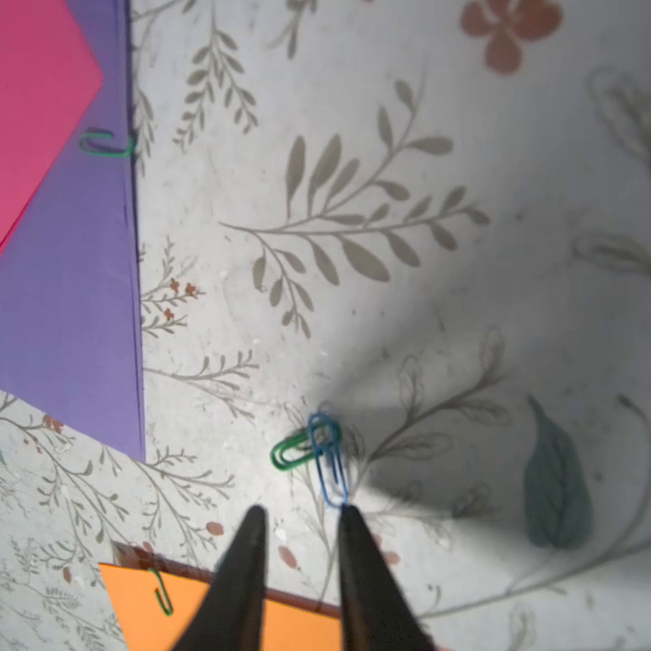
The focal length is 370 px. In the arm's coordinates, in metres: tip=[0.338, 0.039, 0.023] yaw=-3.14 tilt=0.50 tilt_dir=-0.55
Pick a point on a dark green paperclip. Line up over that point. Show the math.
Dark green paperclip: at (161, 595)
Where the gripper would land: (330, 492)
Error right in the picture ~ -0.078 m
Error up in the picture ~ -0.073 m
Picture right, in the arm's axes = (cos(yaw), sin(yaw)) = (cos(-3.14), sin(-3.14)) = (-1.000, -0.002)
Picture up, in the arm's axes = (-sin(yaw), cos(yaw)) = (0.002, -1.000)
Move = error right * picture right + error up * picture up = -0.078 * (-1.000, -0.002) + (-0.073) * (0.002, -1.000) = (0.078, 0.073) m
Target = tip + move = (0.338, 0.039) + (0.078, 0.073) = (0.416, 0.112) m
Length of the move = sqrt(0.078**2 + 0.073**2) = 0.107 m
Already lined up (within 0.02 m)? 0.107 >= 0.02, so no
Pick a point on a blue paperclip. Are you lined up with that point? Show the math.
Blue paperclip: at (328, 448)
Where the gripper would land: (330, 492)
Error right in the picture ~ -0.001 m
Error up in the picture ~ 0.014 m
Picture right, in the arm's axes = (cos(yaw), sin(yaw)) = (cos(-3.14), sin(-3.14)) = (-1.000, -0.002)
Picture up, in the arm's axes = (-sin(yaw), cos(yaw)) = (0.002, -1.000)
Move = error right * picture right + error up * picture up = -0.001 * (-1.000, -0.002) + 0.014 * (0.002, -1.000) = (0.001, -0.014) m
Target = tip + move = (0.338, 0.039) + (0.001, -0.014) = (0.339, 0.025) m
Length of the move = sqrt(0.001**2 + (-0.014)**2) = 0.014 m
Lined up (within 0.02 m)? 0.014 < 0.02, so yes
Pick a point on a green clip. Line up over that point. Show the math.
Green clip: at (89, 134)
Where the gripper would land: (330, 492)
Error right in the picture ~ -0.085 m
Error up in the picture ~ 0.100 m
Picture right, in the arm's axes = (cos(yaw), sin(yaw)) = (cos(-3.14), sin(-3.14)) = (-1.000, -0.002)
Picture up, in the arm's axes = (-sin(yaw), cos(yaw)) = (0.002, -1.000)
Move = error right * picture right + error up * picture up = -0.085 * (-1.000, -0.002) + 0.100 * (0.002, -1.000) = (0.085, -0.100) m
Target = tip + move = (0.338, 0.039) + (0.085, -0.100) = (0.423, -0.061) m
Length of the move = sqrt(0.085**2 + (-0.100)**2) = 0.131 m
Already lined up (within 0.02 m)? 0.131 >= 0.02, so no
